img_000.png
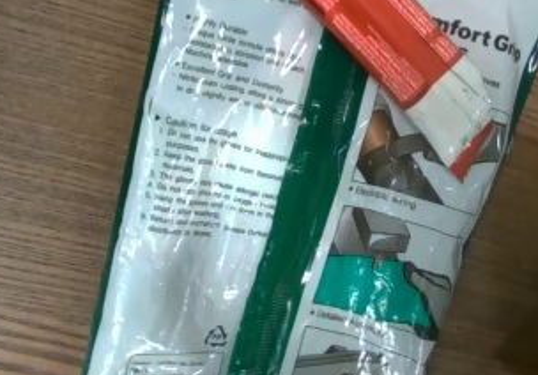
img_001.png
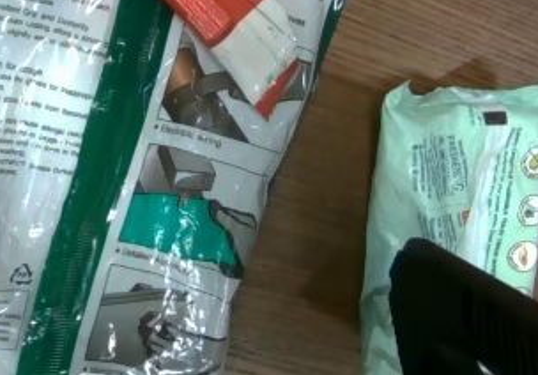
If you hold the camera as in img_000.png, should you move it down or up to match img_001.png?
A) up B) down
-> B
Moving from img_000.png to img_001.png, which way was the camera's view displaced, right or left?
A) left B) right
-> B
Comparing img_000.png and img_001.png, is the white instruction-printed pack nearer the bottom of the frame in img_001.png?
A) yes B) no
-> B
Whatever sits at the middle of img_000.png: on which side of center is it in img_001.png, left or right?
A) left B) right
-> A
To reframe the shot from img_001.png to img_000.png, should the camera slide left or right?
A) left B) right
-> A
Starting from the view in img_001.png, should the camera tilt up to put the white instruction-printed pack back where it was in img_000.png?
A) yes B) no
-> A
